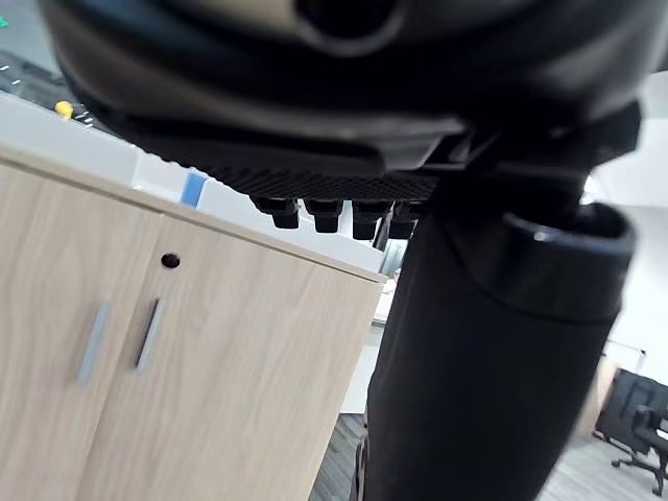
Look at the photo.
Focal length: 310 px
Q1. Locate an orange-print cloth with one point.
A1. Not visible

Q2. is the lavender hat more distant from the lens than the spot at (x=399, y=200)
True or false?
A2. Not found

